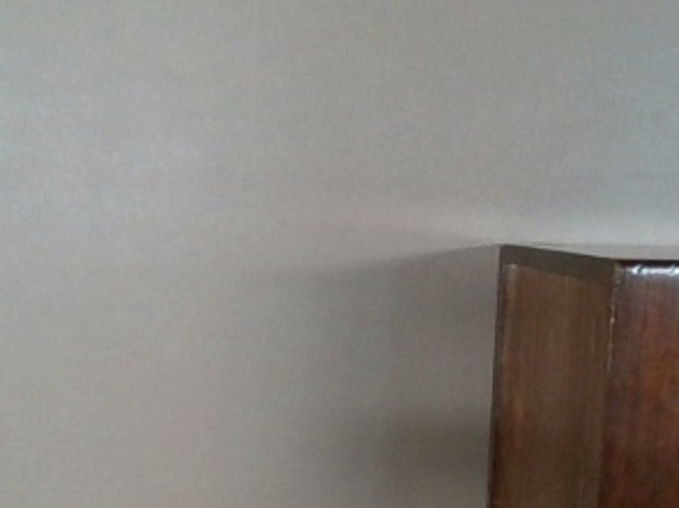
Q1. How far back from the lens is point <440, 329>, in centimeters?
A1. Around 60.1cm.

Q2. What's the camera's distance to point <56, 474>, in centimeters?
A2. Close to 58.9cm.

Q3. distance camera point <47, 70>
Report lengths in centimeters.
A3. Around 58.0cm.

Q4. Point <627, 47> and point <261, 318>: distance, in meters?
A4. 0.293m or so.

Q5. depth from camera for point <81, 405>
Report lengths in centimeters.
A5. Somewhere near 58.9cm.

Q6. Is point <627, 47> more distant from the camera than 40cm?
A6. yep

